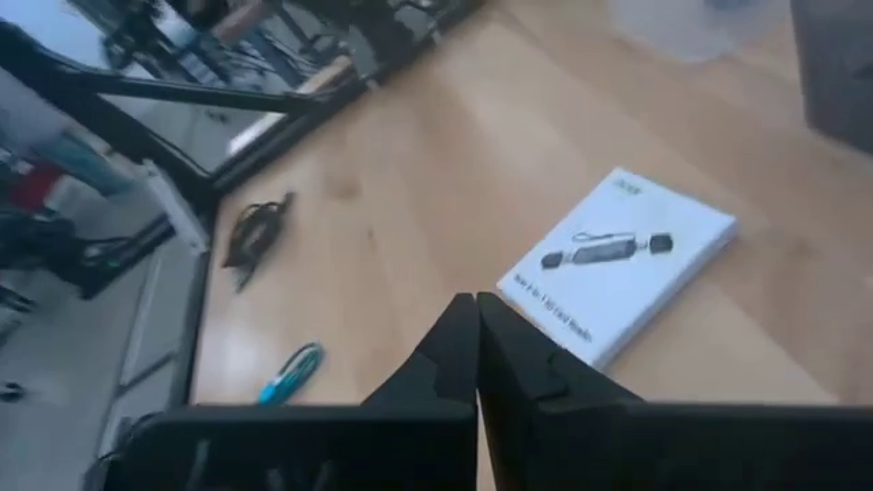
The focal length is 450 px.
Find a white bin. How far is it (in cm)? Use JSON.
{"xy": [696, 29], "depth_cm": 36.1}
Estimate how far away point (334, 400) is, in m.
0.333
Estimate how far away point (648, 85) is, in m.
0.353
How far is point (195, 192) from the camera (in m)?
0.662
